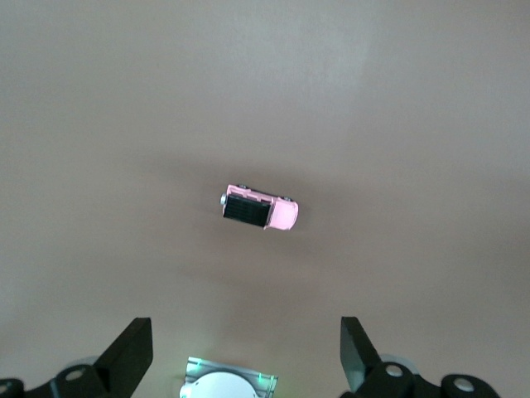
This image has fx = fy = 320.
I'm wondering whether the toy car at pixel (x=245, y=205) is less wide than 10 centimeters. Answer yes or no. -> yes
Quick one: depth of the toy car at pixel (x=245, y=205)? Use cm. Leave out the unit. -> 51.8
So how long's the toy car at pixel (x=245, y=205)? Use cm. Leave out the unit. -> 12.9
